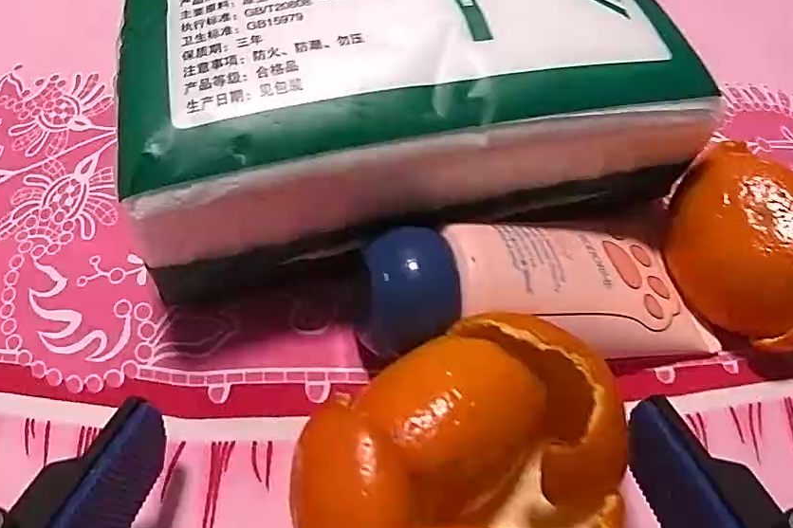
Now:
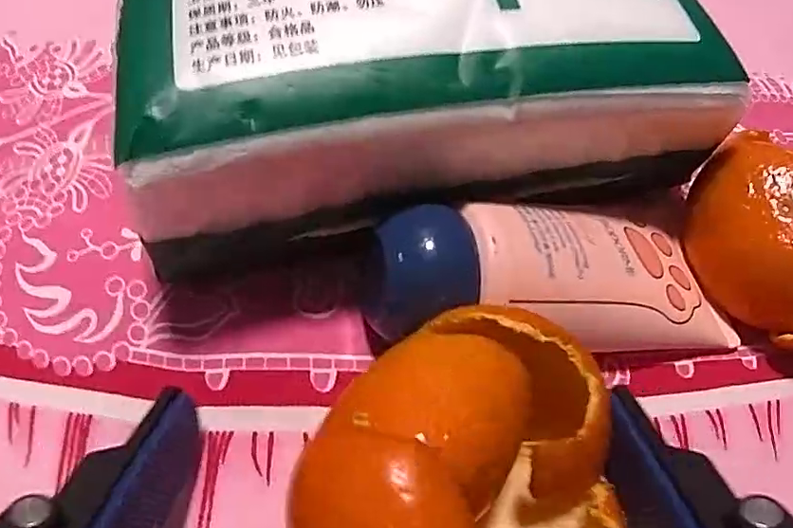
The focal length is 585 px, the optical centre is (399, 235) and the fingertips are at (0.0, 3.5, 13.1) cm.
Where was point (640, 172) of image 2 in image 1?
[616, 189]
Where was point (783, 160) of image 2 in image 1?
[758, 170]
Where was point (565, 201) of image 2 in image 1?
[544, 219]
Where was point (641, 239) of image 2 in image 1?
[620, 252]
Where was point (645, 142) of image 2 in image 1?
[621, 160]
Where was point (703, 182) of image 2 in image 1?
[682, 194]
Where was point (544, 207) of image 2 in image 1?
[523, 225]
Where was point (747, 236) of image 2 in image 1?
[722, 246]
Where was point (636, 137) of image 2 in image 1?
[613, 156]
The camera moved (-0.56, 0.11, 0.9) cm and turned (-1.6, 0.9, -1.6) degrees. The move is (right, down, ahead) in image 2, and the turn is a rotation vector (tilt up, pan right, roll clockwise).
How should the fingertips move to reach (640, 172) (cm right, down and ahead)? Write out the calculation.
In image 1: (616, 189)
Lens distortion: too large to triangulate
Estimated depth: about 15.0 cm
Right of the camera: about 6.6 cm
Down from the camera: about -1.7 cm
Offset = (right, down, depth) - fingertips = (6.6, -1.7, 15.0) - (0.0, 3.5, 13.1) = (6.6, -5.2, 1.9) cm
Between the fingers? no
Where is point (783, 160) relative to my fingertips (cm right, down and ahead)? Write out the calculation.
In image 1: (758, 170)
Lens distortion: too large to triangulate
Estimated depth: about 14.0 cm
Right of the camera: about 11.0 cm
Down from the camera: about -2.1 cm
Offset = (right, down, depth) - fingertips = (11.0, -2.1, 14.0) - (0.0, 3.5, 13.1) = (11.0, -5.6, 0.9) cm
Between the fingers? no
